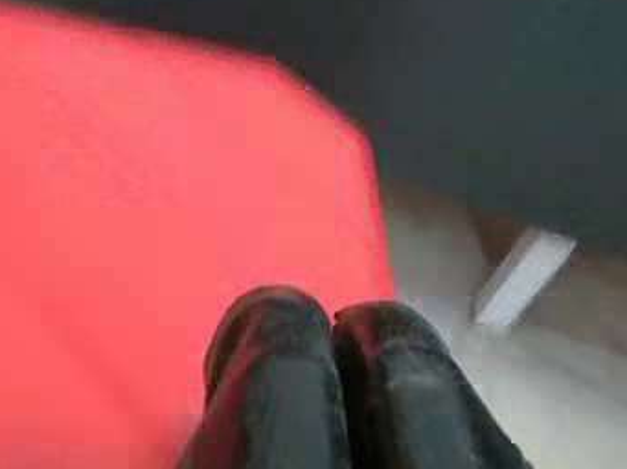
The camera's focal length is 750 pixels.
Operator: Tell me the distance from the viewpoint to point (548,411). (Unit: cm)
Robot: 78 centimeters.
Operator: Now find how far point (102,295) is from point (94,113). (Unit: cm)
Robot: 6 centimeters.
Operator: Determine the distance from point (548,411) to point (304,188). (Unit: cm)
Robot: 65 centimeters.
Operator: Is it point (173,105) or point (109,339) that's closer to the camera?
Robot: Point (109,339).
